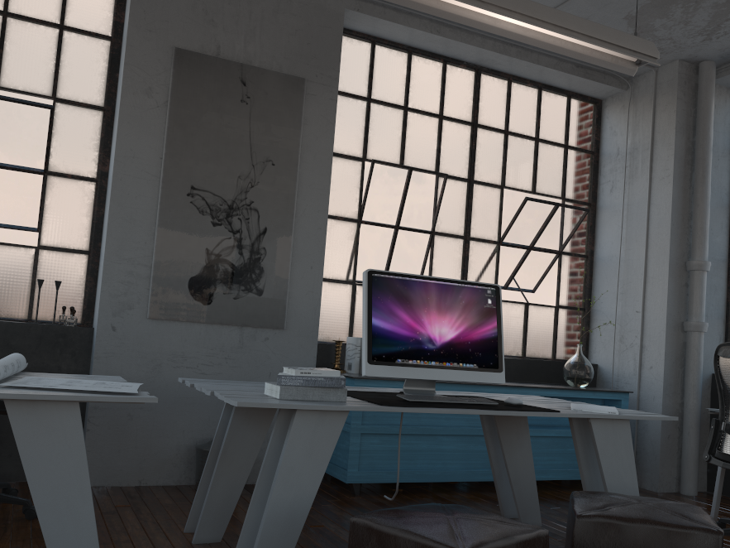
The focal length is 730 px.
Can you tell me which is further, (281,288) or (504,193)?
(504,193)

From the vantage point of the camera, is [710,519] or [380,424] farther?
[380,424]

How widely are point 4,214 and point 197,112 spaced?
53.2 inches

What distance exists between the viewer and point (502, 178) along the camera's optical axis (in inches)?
231

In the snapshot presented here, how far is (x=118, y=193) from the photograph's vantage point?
171 inches

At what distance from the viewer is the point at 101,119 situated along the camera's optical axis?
463 cm

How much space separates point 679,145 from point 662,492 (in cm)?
260

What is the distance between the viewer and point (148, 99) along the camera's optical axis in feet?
14.6

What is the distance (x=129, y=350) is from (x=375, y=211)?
200cm

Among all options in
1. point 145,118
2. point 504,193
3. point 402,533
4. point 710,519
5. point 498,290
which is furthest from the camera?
point 504,193

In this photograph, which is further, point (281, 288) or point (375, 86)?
point (375, 86)

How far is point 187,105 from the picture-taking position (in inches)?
178

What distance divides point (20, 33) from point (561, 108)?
4.07 meters

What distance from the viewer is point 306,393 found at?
9.03 ft

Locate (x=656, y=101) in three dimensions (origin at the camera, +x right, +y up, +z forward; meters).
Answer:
(2.29, 1.36, 5.74)

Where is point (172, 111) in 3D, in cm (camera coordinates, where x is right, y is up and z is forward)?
(-116, 98, 448)

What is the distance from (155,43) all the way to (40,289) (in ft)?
5.32

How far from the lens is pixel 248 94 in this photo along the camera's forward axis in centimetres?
468

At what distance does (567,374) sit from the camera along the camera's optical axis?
5508 mm

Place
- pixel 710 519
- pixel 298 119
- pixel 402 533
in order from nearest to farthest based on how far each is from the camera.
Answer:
pixel 402 533 < pixel 710 519 < pixel 298 119

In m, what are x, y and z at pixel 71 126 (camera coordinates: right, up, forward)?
(-1.79, 0.90, 4.56)

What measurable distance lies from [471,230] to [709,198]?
1795 mm

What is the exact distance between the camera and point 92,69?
4.63m
